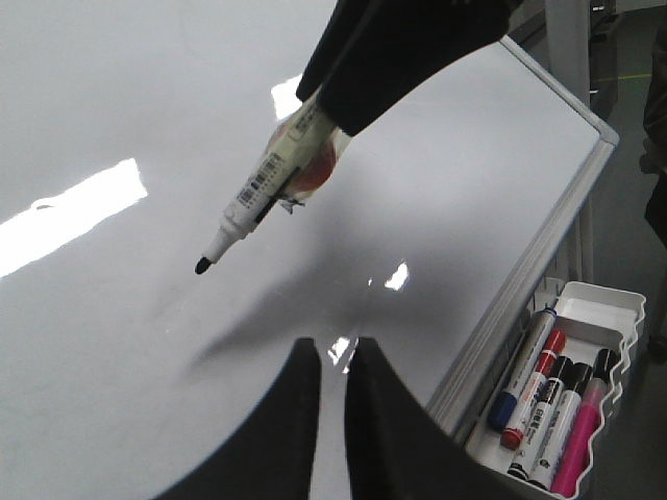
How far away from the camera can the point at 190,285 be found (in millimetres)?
249

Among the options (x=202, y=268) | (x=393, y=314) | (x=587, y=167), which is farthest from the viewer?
(x=587, y=167)

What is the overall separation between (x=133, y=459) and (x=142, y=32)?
240 mm

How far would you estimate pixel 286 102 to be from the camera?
0.34 metres

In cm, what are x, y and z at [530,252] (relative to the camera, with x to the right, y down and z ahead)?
(14.4, 1.7, 37.8)

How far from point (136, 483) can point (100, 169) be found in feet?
0.48

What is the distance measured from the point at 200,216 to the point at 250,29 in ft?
0.54

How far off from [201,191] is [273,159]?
91mm

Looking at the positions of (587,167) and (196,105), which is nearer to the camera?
(196,105)

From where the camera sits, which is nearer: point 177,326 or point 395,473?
point 395,473

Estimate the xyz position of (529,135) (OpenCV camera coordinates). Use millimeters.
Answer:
(179, -85, 473)

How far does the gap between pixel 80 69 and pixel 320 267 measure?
169mm

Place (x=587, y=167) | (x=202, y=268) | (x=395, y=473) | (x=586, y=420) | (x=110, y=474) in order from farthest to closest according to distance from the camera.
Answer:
(x=587, y=167)
(x=586, y=420)
(x=202, y=268)
(x=110, y=474)
(x=395, y=473)

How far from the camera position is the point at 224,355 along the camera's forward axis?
0.788 ft

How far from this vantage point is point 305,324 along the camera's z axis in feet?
0.88

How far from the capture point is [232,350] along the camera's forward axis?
0.797 feet

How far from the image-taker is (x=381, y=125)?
14.98 inches

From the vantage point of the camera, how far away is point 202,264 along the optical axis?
226 mm

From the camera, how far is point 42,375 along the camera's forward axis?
0.20m

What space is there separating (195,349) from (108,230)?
0.07 meters

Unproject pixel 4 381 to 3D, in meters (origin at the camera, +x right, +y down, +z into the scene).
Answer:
(-0.125, 0.058, 0.196)

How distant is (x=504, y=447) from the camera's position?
1.356 ft

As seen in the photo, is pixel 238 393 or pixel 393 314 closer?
pixel 238 393
